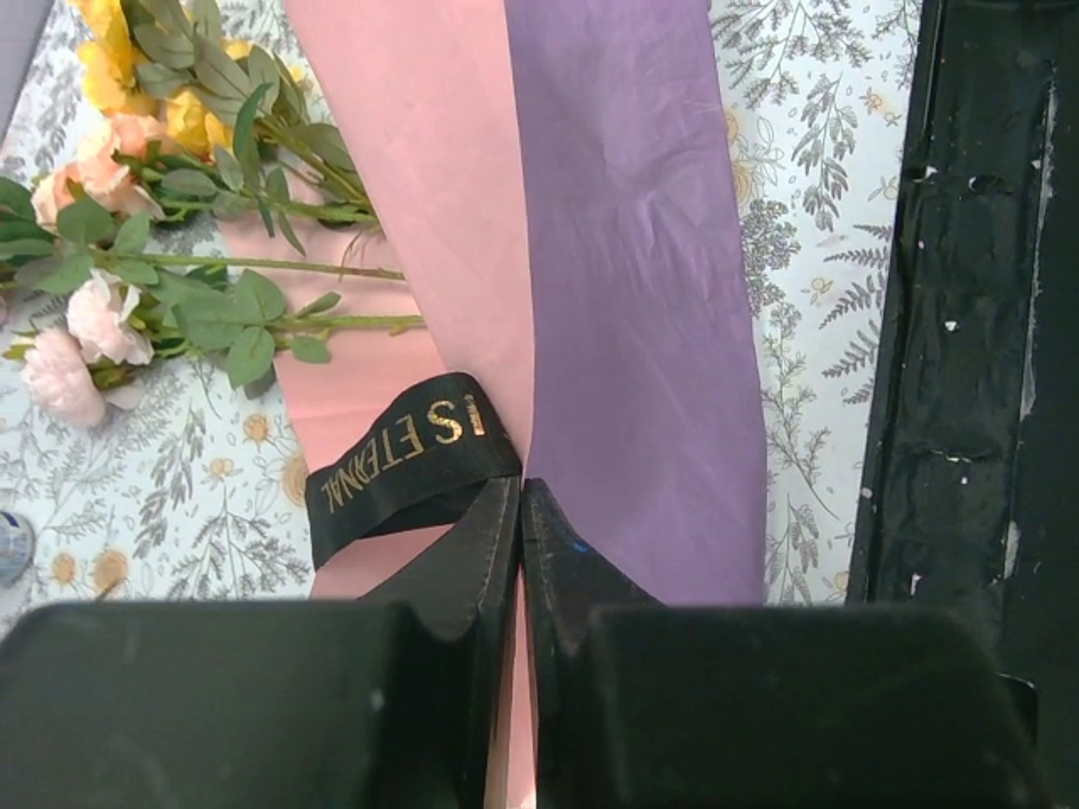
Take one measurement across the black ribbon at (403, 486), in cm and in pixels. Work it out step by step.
Actual span ~ 2.7 cm
Edge pixels: (373, 425), (424, 526)
Span in pixels = sqrt((424 - 373)**2 + (526 - 425)**2) = 113 px
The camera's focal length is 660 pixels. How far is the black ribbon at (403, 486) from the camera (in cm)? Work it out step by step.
Depth = focal length * actual span / span in pixels = 660 * 2.7 / 113 = 15.8 cm
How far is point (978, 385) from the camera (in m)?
0.370
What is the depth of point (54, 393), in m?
0.432
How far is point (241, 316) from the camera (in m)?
0.439
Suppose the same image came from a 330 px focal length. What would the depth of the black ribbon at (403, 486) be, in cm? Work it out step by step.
Depth = focal length * actual span / span in pixels = 330 * 2.7 / 113 = 7.9 cm
